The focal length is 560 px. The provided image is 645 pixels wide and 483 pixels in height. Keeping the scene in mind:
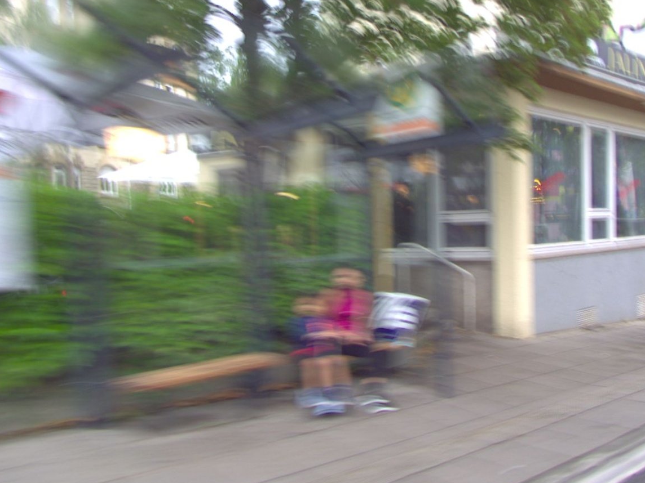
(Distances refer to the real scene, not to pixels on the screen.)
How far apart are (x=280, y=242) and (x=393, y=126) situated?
187 cm

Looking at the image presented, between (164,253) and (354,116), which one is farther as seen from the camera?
(164,253)

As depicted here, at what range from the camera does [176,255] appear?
4741 millimetres

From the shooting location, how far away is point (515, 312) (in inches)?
343

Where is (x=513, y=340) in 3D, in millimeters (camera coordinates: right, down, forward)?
(2830, 1423, 8387)

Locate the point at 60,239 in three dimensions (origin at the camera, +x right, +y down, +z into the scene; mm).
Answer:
(-1984, -16, 4173)

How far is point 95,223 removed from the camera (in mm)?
4381

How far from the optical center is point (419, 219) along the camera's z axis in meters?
9.91

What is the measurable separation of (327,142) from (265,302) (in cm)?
557

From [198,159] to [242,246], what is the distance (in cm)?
665

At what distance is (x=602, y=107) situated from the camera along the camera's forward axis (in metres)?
10.6

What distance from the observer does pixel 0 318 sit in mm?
3943

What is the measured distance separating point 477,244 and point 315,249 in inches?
182

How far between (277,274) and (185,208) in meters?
1.07

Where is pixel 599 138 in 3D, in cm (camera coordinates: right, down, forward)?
(567, -203, 1165)

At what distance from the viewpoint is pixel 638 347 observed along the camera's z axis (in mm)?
8557

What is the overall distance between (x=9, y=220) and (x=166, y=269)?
1.24 metres

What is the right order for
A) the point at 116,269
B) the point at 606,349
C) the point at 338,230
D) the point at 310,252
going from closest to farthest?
the point at 116,269 → the point at 310,252 → the point at 338,230 → the point at 606,349

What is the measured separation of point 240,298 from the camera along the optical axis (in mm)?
5046

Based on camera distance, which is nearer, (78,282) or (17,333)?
(17,333)

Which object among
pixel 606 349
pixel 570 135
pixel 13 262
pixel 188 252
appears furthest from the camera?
pixel 570 135

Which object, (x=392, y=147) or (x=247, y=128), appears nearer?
(x=247, y=128)

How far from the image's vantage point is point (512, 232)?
866 cm
